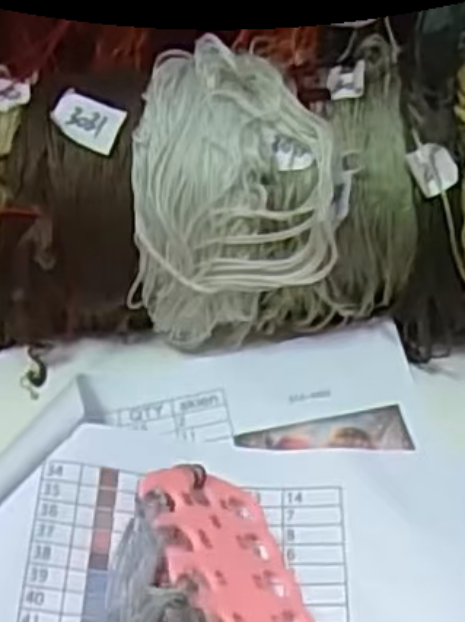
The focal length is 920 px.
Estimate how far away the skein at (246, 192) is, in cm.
37.5
